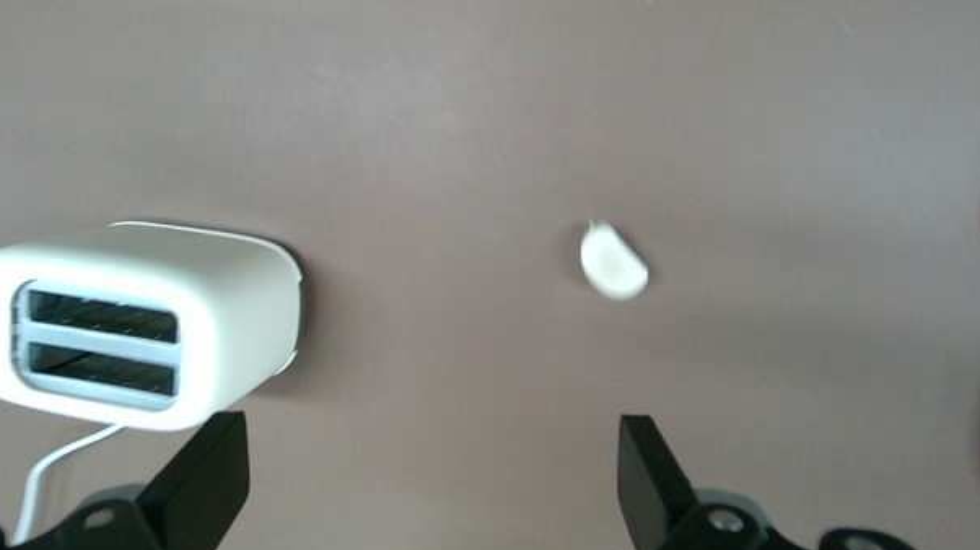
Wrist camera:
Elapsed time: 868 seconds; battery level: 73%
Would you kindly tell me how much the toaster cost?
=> I'm sorry, but I can't tell the price from the photo.
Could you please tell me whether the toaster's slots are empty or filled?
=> They look empty.
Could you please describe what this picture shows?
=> A two-slot toaster with a cord and a small white rounded object sit on a plain greyish-brown surface, with two black gripper fingers at the bottom edge.
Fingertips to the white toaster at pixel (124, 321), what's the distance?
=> Around 428 mm
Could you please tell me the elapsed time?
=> 868 seconds
